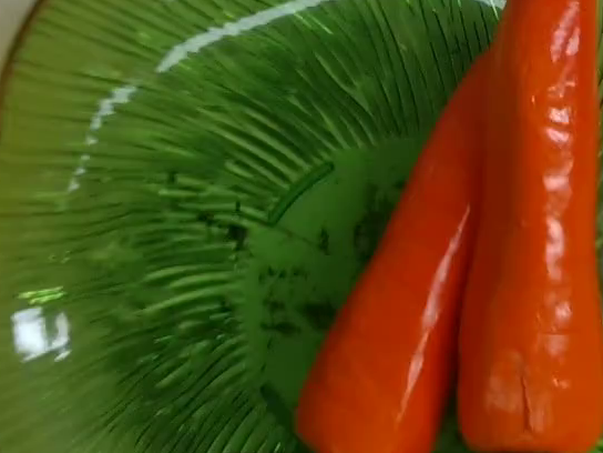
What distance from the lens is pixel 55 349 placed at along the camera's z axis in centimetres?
27.7

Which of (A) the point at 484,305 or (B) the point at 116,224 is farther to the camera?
(B) the point at 116,224

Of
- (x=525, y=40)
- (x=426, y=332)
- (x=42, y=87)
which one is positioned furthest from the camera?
(x=42, y=87)

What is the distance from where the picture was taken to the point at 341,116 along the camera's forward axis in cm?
25.4

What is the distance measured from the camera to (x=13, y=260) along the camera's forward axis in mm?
268

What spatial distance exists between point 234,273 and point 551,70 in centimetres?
11.1

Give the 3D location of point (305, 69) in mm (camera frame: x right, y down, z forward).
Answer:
(1, -38, 249)

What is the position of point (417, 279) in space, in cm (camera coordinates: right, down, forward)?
(2.6, 1.2, 22.5)

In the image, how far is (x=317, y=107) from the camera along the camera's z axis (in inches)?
10.02

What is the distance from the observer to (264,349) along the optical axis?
0.902 feet

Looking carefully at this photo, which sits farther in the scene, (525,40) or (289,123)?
(289,123)

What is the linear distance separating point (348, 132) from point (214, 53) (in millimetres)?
37

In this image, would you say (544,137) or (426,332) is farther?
(426,332)

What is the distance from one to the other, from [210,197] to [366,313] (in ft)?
0.196

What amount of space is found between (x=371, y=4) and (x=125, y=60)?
0.195 ft

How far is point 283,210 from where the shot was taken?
0.873 feet

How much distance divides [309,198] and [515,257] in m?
0.072

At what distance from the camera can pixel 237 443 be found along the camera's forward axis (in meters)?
0.280

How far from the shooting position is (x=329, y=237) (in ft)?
0.866

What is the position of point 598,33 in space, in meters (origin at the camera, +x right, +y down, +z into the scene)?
(0.062, -0.041, 0.206)

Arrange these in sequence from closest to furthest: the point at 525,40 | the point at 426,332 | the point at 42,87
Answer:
the point at 525,40 → the point at 426,332 → the point at 42,87

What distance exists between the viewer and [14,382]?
10.85 inches

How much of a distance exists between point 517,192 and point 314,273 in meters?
0.077
